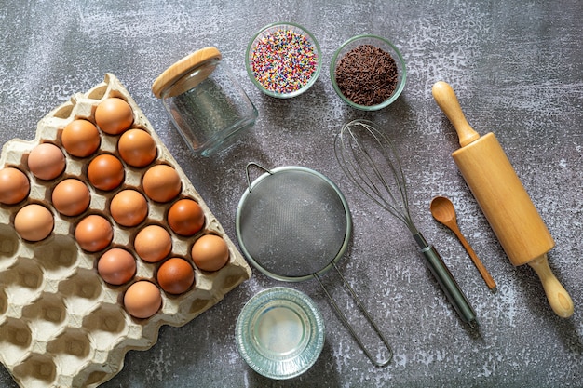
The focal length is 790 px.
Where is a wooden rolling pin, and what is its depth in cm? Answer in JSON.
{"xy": [503, 200], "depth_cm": 89.4}
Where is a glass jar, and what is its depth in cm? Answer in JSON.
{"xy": [205, 100], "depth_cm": 90.4}
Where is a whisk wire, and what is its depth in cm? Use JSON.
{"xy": [372, 180], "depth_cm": 93.3}
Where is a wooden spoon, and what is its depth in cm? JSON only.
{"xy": [451, 222], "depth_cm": 92.1}
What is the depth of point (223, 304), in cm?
91.8
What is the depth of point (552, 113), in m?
0.94
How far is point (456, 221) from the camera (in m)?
0.93
